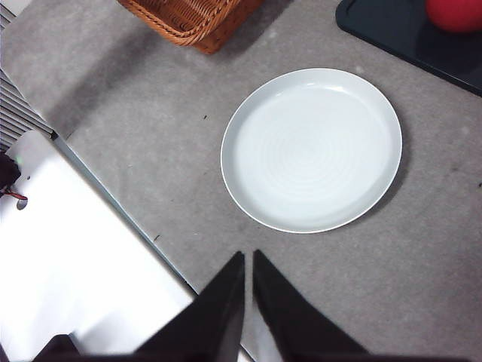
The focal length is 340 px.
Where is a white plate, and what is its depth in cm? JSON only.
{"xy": [312, 146], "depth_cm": 36.5}
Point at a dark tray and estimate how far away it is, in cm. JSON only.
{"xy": [397, 26], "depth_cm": 37.9}
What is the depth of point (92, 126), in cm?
48.4
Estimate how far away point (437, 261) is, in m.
0.29
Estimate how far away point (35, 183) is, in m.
0.48
